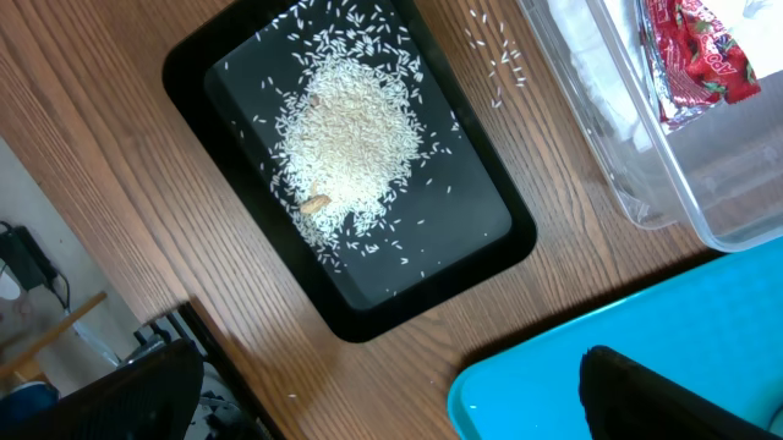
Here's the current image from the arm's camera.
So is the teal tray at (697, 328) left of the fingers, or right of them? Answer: right
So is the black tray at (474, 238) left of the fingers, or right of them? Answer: right
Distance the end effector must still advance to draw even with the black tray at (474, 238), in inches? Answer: It's 9.2 inches.
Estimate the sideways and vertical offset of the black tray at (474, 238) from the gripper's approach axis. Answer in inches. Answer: It's 2.8 inches right and 3.7 inches down in the gripper's frame.
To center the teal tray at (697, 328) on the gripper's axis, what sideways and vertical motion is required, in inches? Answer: The alignment correction needed for the teal tray at (697, 328) in the gripper frame is 10.8 inches right and 6.7 inches down.
